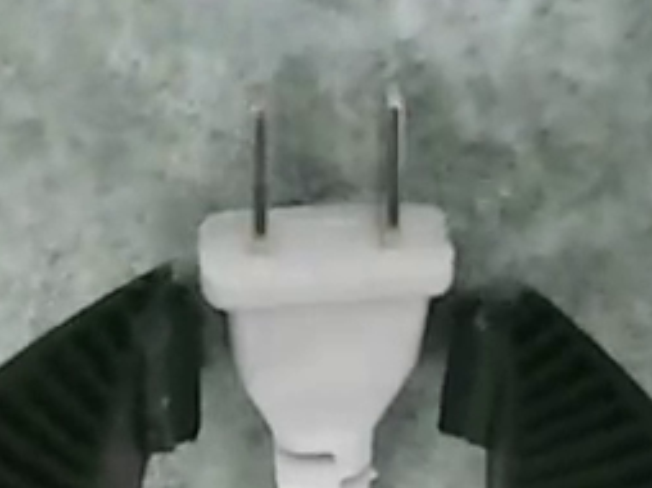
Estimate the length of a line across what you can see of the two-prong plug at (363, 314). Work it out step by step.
Real size ≈ 2.2 cm
Opposite edges: (234, 355), (445, 289)
Size in the image = √((445 − 234)² + (355 − 289)²) = 221 px
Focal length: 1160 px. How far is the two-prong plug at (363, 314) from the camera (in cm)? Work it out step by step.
Distance = focal length × real size / size in the image = 1160 × 2.2 / 221 = 11.5 cm
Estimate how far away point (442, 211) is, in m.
0.12
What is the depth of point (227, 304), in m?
0.12
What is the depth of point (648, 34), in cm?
11.5
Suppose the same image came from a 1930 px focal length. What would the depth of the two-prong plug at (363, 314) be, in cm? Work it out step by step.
Distance = focal length × real size / size in the image = 1930 × 2.2 / 221 = 19.2 cm
